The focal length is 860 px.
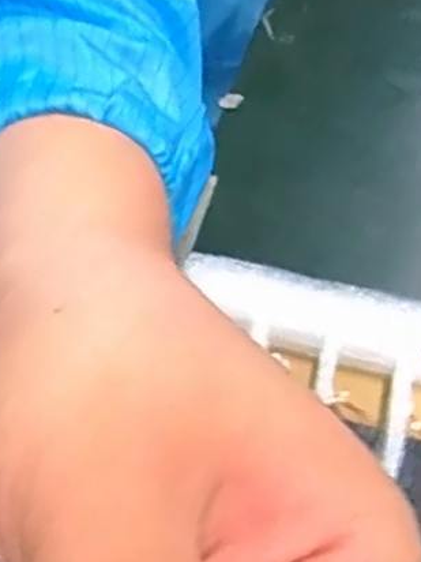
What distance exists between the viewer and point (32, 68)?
0.780 ft

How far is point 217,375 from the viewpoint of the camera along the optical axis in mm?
156

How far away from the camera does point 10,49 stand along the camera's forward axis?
0.794 feet

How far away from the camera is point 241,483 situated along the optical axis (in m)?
0.148

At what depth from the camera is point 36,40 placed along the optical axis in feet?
0.791
